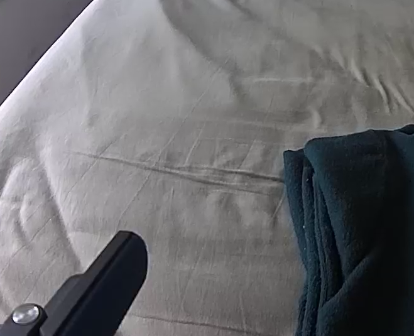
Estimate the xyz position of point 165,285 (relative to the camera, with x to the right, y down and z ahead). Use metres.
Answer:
(-0.037, 0.094, 0.304)

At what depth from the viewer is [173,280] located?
12.08 inches

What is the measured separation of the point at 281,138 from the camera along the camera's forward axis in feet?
1.276

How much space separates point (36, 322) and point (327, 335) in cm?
18.3

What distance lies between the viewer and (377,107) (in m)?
0.394

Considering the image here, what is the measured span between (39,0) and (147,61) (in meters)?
1.826

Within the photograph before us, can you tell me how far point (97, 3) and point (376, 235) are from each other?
28.07 inches

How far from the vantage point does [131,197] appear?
1.232 feet

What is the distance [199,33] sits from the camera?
22.53 inches

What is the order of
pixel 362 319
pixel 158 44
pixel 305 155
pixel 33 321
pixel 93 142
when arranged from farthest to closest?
pixel 158 44 → pixel 93 142 → pixel 305 155 → pixel 362 319 → pixel 33 321

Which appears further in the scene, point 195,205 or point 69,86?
point 69,86

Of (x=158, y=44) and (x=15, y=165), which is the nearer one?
(x=15, y=165)

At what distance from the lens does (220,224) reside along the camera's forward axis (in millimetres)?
337

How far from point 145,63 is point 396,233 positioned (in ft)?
1.350

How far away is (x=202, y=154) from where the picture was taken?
398mm

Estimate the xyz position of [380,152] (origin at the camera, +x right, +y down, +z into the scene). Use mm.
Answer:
(142, -12, 299)

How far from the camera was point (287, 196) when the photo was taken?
0.342 meters
